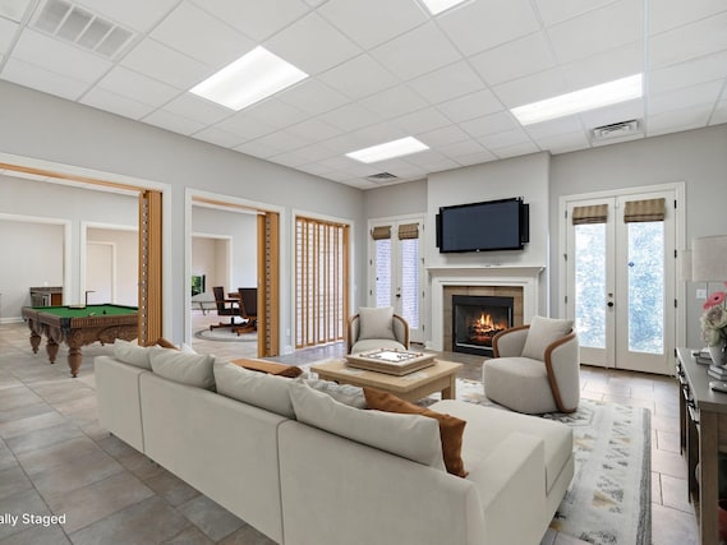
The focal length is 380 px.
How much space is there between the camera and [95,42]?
2.98 m

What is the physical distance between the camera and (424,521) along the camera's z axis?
1.19 metres

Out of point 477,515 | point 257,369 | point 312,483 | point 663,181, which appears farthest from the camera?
point 663,181

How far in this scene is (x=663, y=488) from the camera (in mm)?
2334

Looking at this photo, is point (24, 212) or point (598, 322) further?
point (24, 212)

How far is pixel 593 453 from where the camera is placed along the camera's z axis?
109 inches

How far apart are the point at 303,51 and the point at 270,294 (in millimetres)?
3794

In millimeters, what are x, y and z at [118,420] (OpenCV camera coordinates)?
(-1760, 1063, 2725)

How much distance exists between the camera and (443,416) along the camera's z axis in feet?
4.53

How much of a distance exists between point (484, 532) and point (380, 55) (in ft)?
10.8

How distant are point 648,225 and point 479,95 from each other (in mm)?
3041

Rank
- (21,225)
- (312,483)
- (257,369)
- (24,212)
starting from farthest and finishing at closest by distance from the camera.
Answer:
(21,225), (24,212), (257,369), (312,483)

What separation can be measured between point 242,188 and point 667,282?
228 inches

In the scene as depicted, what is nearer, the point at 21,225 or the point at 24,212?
the point at 24,212

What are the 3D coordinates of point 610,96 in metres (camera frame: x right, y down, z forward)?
(2.57, -1.84, 4.05)

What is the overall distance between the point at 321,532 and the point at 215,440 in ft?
2.44

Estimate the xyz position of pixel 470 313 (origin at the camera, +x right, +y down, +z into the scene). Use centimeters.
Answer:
(179, 68, 643)

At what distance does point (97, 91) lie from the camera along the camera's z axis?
3.71 metres

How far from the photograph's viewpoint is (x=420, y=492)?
1.20 metres

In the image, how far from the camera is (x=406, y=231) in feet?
23.8

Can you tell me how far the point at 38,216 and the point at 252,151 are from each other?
5887 mm

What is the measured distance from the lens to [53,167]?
378 centimetres

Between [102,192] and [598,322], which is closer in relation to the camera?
[598,322]
